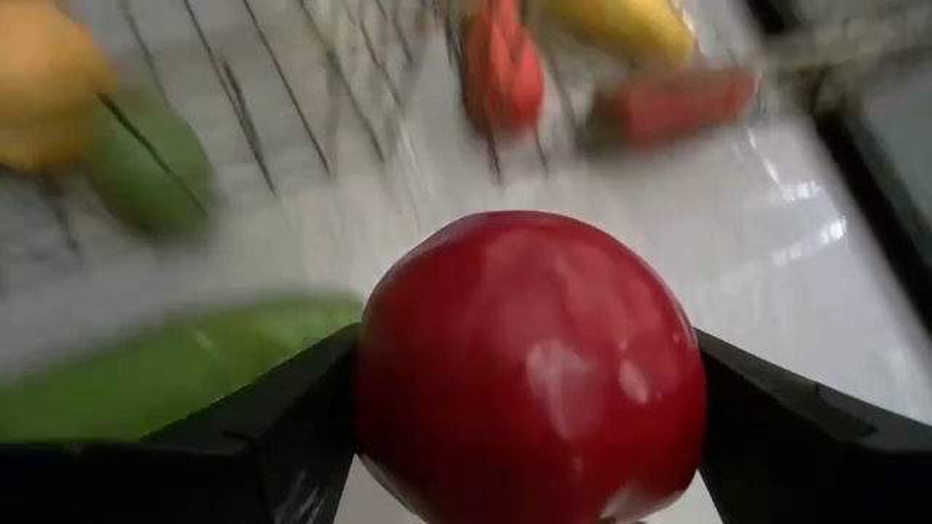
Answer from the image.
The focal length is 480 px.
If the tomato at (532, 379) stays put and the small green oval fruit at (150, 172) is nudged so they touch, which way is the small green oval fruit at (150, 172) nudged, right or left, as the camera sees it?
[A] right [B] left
A
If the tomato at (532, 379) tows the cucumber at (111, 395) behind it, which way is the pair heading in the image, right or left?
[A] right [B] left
A
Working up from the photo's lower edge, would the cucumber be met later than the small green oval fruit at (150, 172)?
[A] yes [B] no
B
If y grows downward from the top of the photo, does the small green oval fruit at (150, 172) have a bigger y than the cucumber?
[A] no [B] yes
A
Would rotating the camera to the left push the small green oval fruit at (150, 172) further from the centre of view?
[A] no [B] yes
A
